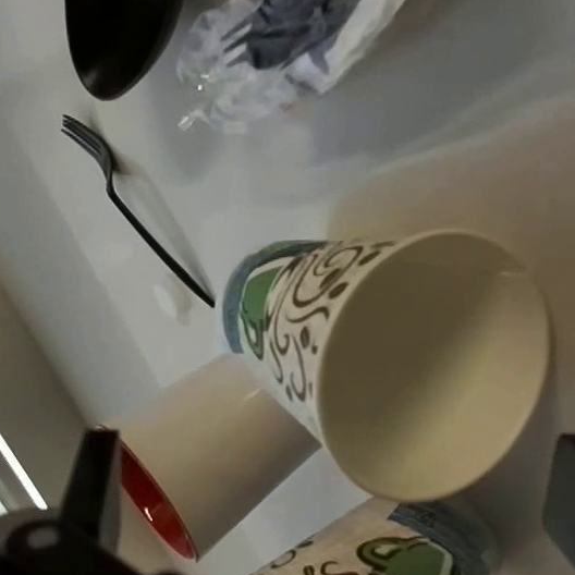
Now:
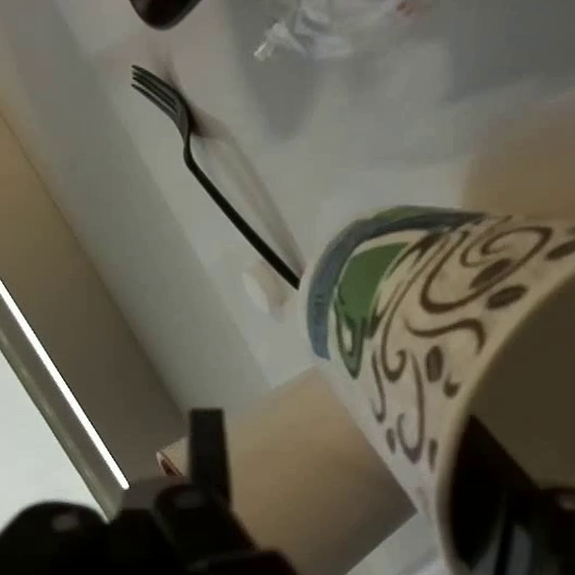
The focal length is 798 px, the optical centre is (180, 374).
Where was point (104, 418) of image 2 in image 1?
[9, 423]
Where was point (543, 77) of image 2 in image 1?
[372, 156]
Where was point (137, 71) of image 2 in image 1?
[67, 119]
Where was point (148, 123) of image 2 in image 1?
[70, 159]
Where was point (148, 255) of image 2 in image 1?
[60, 270]
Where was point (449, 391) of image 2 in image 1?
[314, 350]
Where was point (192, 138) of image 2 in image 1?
[113, 175]
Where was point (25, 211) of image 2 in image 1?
out of view
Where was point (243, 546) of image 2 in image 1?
on the gripper
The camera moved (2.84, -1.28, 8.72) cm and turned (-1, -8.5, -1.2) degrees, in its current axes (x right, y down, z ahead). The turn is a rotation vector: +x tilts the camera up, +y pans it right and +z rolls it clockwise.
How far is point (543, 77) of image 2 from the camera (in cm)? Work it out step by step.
Match in image 1: (372, 156)
Lens distortion: small
Corrected for the turn = (372, 156) rotated by (1, 8.5, 1.2) degrees = (509, 135)
Disparity in y = 135 - 77 = 58 px
Pixels from centre = 135 - 374 = -239 px
Depth = (focal length * move down - pixels from centre * move ahead) / disparity = (798 * (-1.28) - (-239) * 8.72) / 58 = (-1021.44 - (-2084.08)) / 58 = 1062.64 / 58 = 18.3 cm
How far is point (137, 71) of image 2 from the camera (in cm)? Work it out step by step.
Match in image 1: (67, 119)
Lens distortion: small
Corrected for the turn = (67, 119) rotated by (1, 8.5, 1.2) degrees = (191, 105)
Disparity in x = 191 - 137 = 54 px
Pixels from centre = 191 - 180 = 11 px
Depth = (focal length * move right - pixels from centre * move ahead) / disparity = (798 * 2.84 - 11 * 8.72) / 54 = (2266.32 - 95.92) / 54 = 2170.4 / 54 = 40.2 cm
